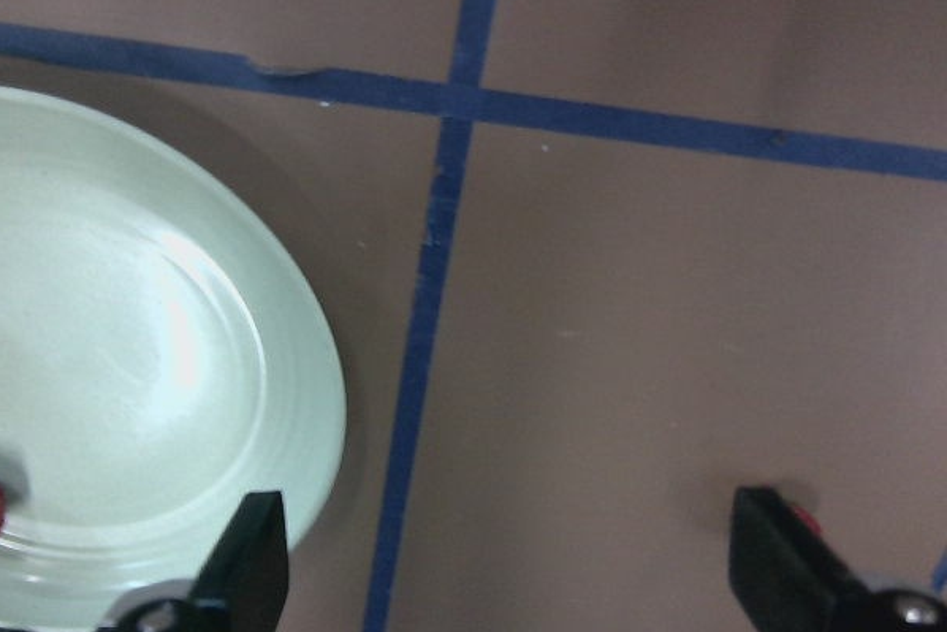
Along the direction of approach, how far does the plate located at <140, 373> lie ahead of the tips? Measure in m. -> 0.09
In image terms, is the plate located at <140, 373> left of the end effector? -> yes
